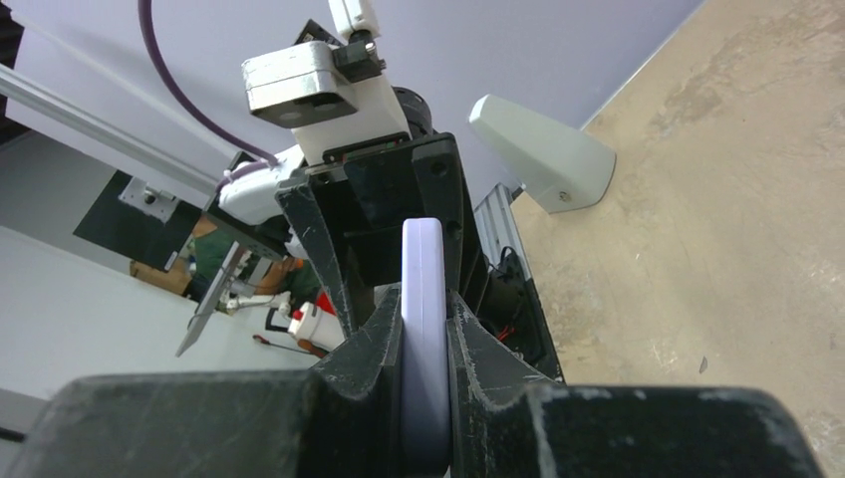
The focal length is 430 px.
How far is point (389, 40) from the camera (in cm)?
68.9
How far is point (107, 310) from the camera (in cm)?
266.6
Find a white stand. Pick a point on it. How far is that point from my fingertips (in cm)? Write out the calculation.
Where the fingertips would meet: pixel (425, 321), depth ~ 14.8 cm
White stand: pixel (561, 163), depth ~ 56.4 cm
Forward = object depth - fingertip depth = 56.4 - 14.8 = 41.6 cm
Right of the fingertips ~ 17.3 cm
Down from the fingertips ~ -13.2 cm
Distance = sqrt(forward**2 + right**2 + down**2) = sqrt(41.6**2 + 17.3**2 + (-13.2)**2) = 46.9 cm
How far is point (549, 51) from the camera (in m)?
0.682
